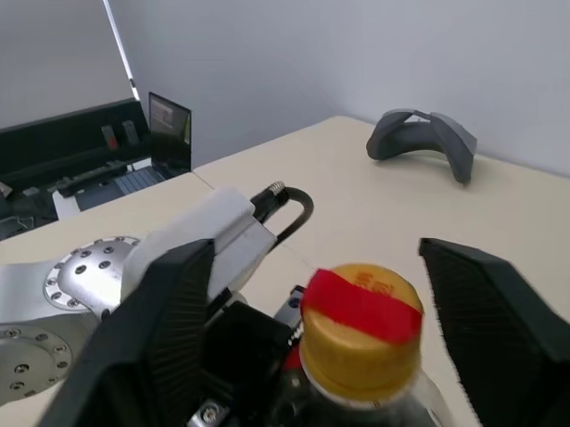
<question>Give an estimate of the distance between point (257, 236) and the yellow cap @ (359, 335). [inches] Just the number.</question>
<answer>2.0</answer>
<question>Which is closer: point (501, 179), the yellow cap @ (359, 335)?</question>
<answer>yellow cap @ (359, 335)</answer>
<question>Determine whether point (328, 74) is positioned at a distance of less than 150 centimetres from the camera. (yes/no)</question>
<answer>yes</answer>
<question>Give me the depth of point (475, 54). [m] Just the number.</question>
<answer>0.558</answer>
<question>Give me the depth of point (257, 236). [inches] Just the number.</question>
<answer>4.6</answer>
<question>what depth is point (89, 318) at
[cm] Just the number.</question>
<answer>17.6</answer>
